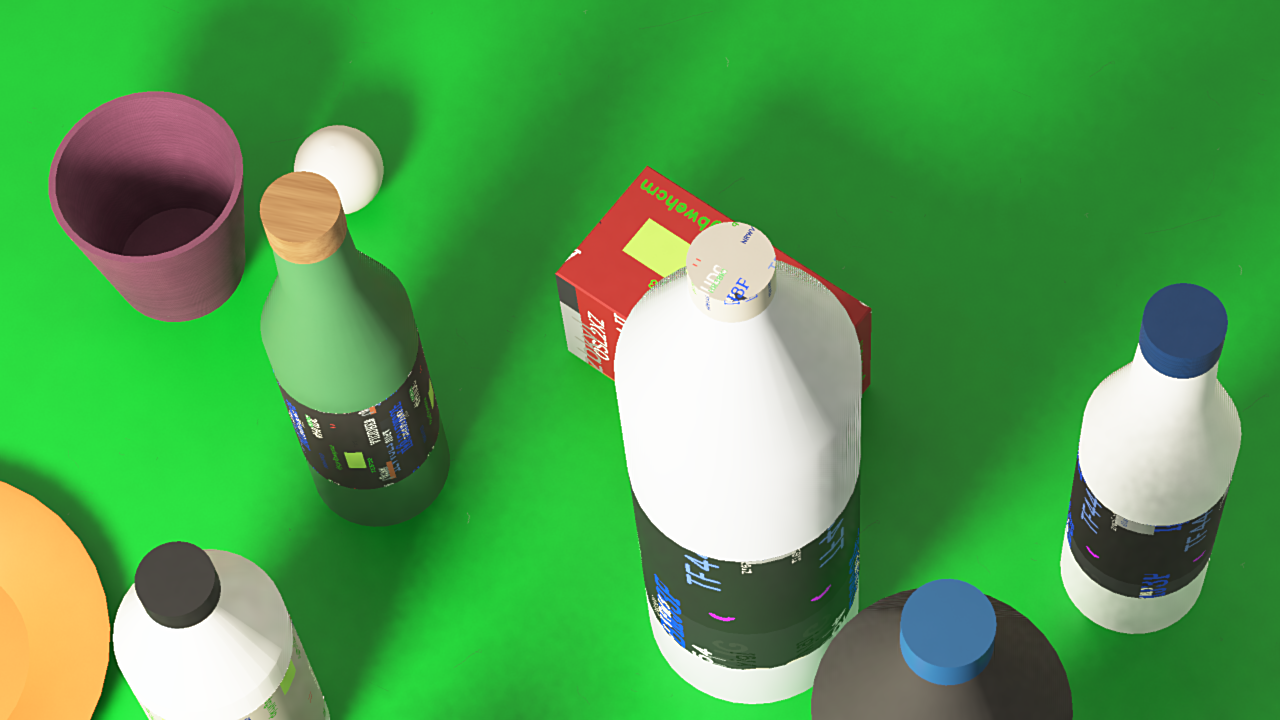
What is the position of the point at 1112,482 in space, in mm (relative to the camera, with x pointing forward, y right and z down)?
(1213, 179, 46)

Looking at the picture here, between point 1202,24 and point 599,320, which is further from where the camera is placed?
point 1202,24

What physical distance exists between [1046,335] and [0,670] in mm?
471

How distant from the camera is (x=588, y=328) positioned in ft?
4.481

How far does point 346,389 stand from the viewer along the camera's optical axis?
125.2 centimetres

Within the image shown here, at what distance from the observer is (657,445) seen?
3.692 feet

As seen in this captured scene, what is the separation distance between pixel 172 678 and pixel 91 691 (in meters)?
0.135

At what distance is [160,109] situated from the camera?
4.550 feet

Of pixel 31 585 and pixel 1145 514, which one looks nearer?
pixel 1145 514

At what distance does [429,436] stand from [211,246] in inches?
4.98

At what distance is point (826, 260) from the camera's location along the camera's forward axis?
1418mm

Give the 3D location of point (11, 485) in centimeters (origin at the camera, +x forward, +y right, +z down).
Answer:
(139.2, -27.3, 5.5)

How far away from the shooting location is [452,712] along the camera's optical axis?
133.5 centimetres

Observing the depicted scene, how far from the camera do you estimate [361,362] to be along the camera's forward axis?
1.244 metres

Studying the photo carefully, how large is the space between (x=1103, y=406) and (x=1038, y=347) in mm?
187

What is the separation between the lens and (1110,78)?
4.759ft

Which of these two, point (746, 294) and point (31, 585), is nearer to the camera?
point (746, 294)
